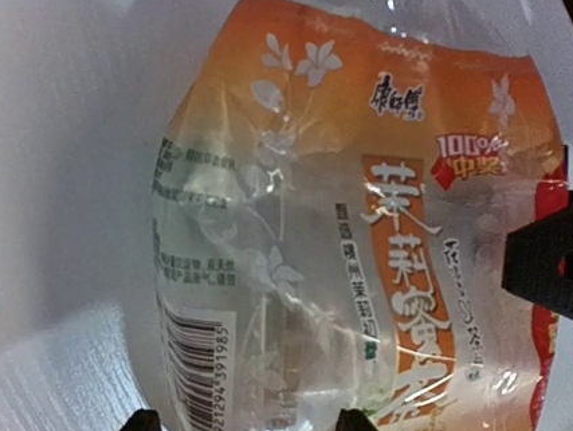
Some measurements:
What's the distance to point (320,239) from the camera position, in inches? 3.9 inches
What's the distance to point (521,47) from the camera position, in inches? 7.8 inches
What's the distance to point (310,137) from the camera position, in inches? 4.0 inches
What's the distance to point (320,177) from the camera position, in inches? 4.0 inches
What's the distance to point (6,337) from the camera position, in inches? 4.2 inches
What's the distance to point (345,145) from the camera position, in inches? 4.2 inches
